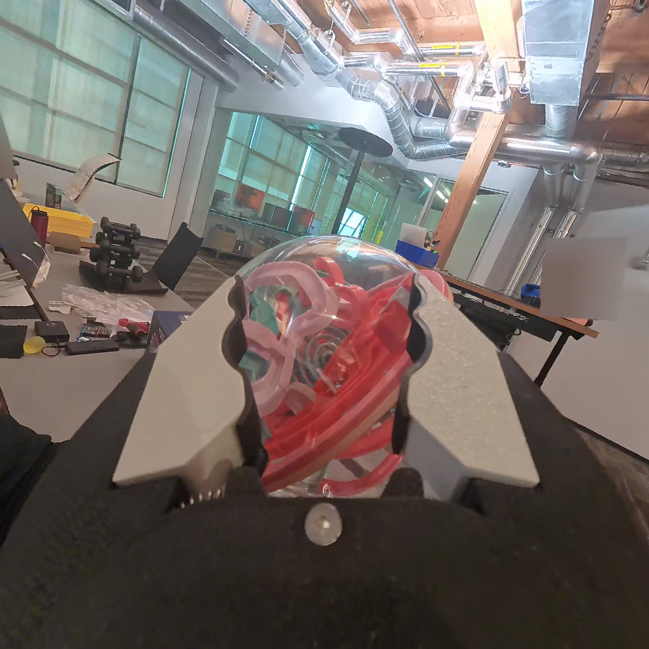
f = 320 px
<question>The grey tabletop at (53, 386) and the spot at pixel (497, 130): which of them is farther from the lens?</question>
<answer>The spot at pixel (497, 130), I'd say.</answer>
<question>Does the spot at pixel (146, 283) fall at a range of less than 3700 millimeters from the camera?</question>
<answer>Yes.</answer>
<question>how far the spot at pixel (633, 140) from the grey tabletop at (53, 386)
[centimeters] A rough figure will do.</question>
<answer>My estimate is 492 centimeters.</answer>
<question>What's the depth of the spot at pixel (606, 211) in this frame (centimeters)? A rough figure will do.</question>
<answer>The spot at pixel (606, 211) sits about 369 centimeters away.</answer>
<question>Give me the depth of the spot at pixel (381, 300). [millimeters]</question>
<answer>About 146 millimeters.</answer>
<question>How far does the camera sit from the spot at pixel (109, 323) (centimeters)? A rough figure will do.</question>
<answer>The spot at pixel (109, 323) sits about 115 centimeters away.</answer>
